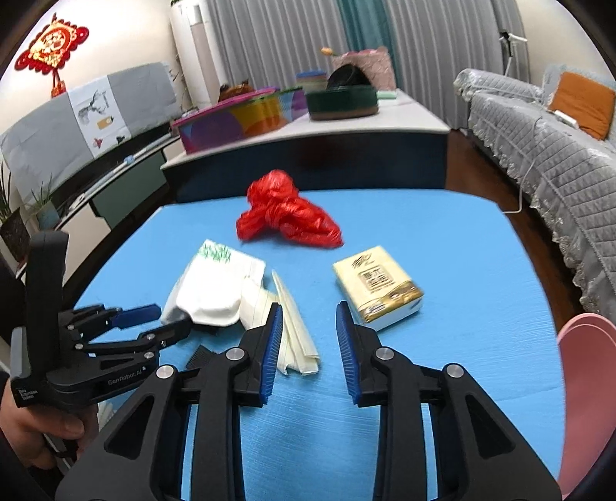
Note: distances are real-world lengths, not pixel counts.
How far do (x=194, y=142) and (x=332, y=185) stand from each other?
32.1cm

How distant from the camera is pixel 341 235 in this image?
0.278 meters

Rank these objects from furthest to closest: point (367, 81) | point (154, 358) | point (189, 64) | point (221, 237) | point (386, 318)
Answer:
point (189, 64) → point (367, 81) → point (221, 237) → point (386, 318) → point (154, 358)

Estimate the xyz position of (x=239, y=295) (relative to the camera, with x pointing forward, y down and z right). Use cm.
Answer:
(20.2, 3.8, -6.1)

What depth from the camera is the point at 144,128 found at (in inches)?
45.90

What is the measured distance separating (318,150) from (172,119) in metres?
1.675

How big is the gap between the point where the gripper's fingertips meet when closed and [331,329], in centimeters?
7.5

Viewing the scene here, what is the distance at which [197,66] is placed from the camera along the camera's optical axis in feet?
4.444

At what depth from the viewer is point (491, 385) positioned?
11.8 cm

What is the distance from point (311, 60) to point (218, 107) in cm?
189.6

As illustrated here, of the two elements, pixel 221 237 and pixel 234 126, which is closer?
pixel 221 237

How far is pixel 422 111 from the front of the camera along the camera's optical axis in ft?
1.283

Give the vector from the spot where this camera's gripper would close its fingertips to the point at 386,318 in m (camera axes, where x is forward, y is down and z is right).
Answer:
(0.044, 0.015, 0.060)

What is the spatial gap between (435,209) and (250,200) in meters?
0.254

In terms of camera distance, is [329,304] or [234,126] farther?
[234,126]

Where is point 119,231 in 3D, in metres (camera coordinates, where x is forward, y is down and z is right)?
(1.138, -0.133, -1.184)

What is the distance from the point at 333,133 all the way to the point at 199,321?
0.306 m

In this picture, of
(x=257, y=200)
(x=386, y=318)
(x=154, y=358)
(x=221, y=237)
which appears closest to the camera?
(x=154, y=358)

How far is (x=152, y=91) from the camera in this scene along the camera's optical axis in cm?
111.5

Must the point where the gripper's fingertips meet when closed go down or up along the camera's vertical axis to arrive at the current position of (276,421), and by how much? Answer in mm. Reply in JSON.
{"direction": "down", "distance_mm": 88}

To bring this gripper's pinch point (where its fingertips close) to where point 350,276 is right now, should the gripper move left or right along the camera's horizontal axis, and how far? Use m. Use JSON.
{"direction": "right", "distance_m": 0.036}

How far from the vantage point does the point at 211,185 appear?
1.487 ft

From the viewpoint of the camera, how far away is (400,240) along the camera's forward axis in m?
0.259

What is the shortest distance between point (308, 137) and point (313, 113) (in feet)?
0.350

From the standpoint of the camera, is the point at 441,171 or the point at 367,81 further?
the point at 367,81

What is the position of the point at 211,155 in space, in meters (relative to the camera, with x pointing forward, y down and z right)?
(0.404, -0.189, -0.186)

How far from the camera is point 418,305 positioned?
7.01 inches
